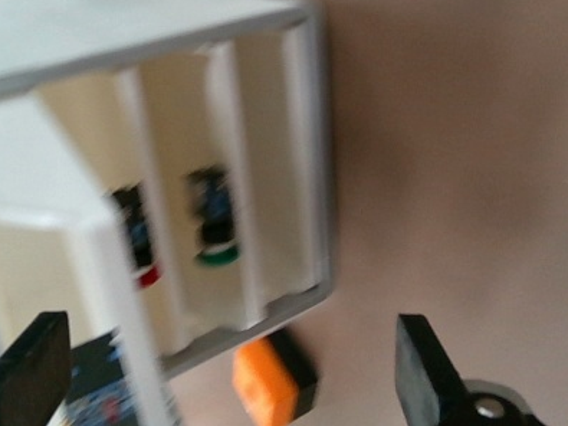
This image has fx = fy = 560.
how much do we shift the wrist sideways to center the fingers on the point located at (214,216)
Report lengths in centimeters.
3.3 left
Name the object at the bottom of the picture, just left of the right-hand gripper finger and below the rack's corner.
An orange and black block
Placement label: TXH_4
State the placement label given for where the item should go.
TXH_4
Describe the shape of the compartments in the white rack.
They are long, narrow and roughly rectangular.
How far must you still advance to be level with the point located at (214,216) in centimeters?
28.5
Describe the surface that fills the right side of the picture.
It is a plain, smooth-looking pinkish-brown surface.
